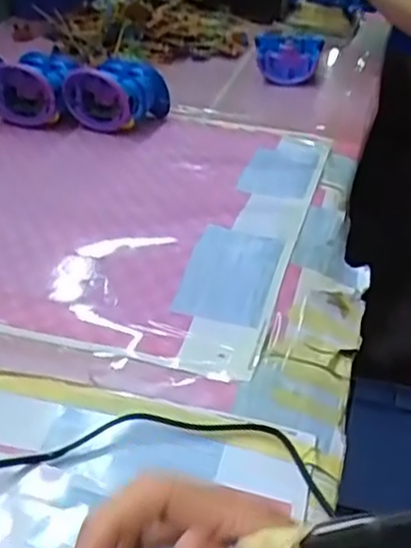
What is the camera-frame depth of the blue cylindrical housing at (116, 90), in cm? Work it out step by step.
Edge pixels: (62, 95), (169, 95)
Real span across the view ≈ 11.6 cm
Span in pixels = 169 − 62 = 107 px
Focal length ≈ 710 px
Distance from the camera = focal length × real span / span in pixels = 710 × 11.6 / 107 = 77.0 cm
